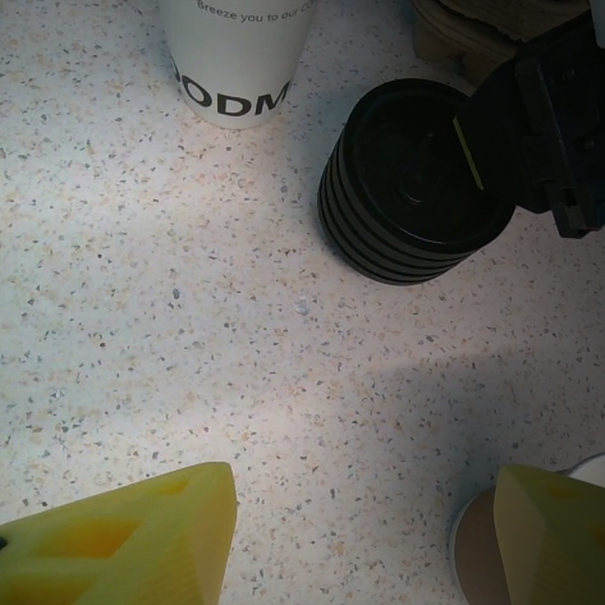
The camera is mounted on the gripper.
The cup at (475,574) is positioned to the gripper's right.
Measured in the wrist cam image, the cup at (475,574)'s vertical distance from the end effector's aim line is 126 mm down.
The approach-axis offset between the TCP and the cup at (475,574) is 70 mm.
